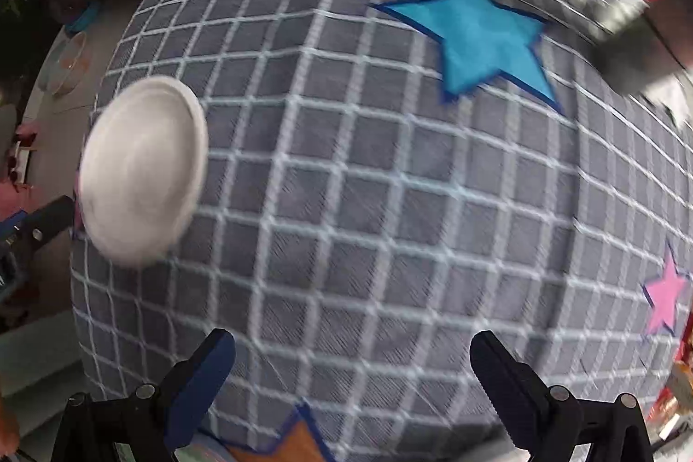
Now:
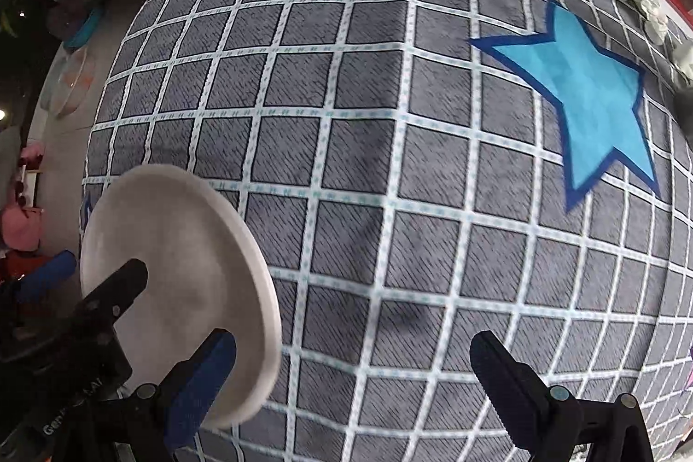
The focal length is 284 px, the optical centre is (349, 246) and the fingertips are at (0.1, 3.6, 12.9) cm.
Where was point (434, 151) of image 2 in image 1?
[331, 70]
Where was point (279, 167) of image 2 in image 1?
[229, 87]
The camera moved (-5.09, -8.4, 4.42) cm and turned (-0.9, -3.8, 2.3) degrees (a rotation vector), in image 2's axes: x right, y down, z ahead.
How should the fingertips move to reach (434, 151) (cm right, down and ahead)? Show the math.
Same point in image 1: (331, 70)
Lens distortion: too large to triangulate
Depth ≈ 13.6 cm
Right of the camera ≈ 4.4 cm
Down from the camera ≈ -4.9 cm
From the fingertips = (right, down, depth) - fingertips = (4.4, -4.9, 13.6) - (0.1, 3.6, 12.9) = (4.3, -8.5, 0.7) cm
Would closing now pinch that exact spot? no
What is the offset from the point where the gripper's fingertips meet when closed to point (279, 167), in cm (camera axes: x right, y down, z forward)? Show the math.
Same point in image 1: (229, 87)
Lens distortion: too large to triangulate
Depth ≈ 14.6 cm
Right of the camera ≈ -3.8 cm
Down from the camera ≈ -4.2 cm
From the fingertips = (right, down, depth) - fingertips = (-3.8, -4.2, 14.6) - (0.1, 3.6, 12.9) = (-3.9, -7.8, 1.7) cm
Would closing now pinch that exact spot? no
